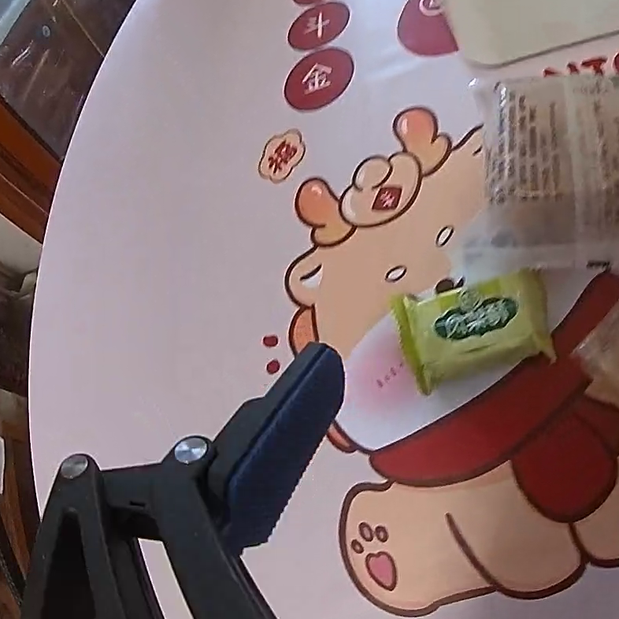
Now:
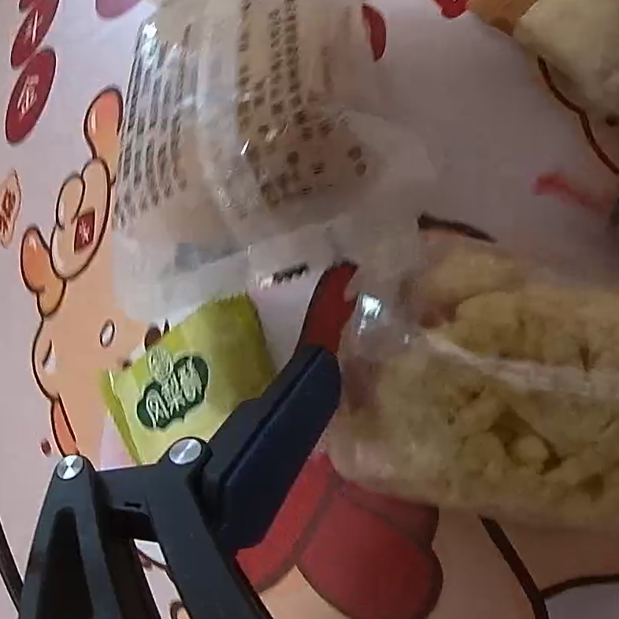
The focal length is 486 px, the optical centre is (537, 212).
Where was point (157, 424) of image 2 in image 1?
[451, 335]
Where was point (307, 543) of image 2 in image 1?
[525, 445]
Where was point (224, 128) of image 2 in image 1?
[592, 174]
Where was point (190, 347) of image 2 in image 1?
[503, 293]
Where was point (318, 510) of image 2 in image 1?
[547, 421]
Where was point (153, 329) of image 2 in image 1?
[447, 280]
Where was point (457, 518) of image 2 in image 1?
out of view
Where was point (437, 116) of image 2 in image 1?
out of view
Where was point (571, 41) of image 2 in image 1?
out of view
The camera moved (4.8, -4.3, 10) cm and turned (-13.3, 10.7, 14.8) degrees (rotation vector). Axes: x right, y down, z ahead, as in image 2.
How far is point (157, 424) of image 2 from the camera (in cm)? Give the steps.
Same point in image 1: (451, 335)
Lens distortion: too large to triangulate
Estimated depth ~ 10.1 cm
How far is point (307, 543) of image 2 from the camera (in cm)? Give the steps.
Same point in image 1: (525, 445)
Lens distortion: too large to triangulate
Estimated depth ~ 10.9 cm
